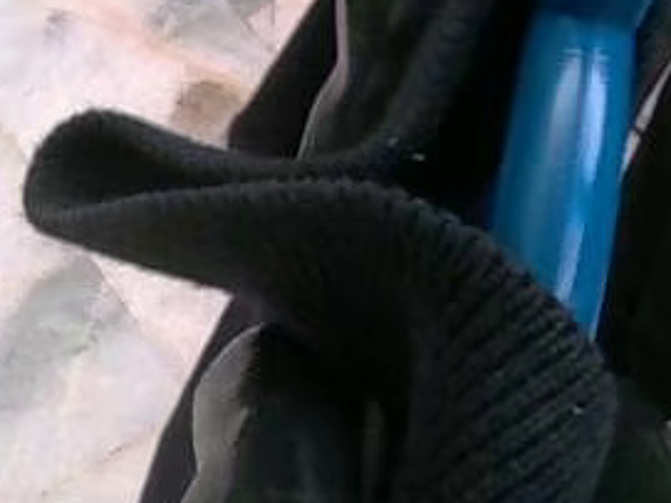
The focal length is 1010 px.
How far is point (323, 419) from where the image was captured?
0.069m

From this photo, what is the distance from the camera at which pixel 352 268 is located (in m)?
0.070

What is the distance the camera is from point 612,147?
0.273ft

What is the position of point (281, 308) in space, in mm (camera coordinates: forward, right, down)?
(76, -4, 4)

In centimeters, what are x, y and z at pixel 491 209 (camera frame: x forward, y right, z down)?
(8.6, 1.3, -0.4)

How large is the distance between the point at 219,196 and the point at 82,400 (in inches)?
30.86

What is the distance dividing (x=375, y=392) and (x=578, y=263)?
0.067ft

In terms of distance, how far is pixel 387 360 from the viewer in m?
0.070

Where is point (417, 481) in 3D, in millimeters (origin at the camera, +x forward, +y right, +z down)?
(61, 5, 14)

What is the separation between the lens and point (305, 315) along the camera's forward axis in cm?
7.5

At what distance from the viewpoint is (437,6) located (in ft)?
0.307

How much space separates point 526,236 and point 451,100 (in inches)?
0.62

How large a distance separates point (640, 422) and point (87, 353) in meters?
0.814

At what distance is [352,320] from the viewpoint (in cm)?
7.2

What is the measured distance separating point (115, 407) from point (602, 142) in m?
0.783

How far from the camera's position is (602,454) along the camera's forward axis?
63 millimetres

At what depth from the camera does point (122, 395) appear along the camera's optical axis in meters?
0.834
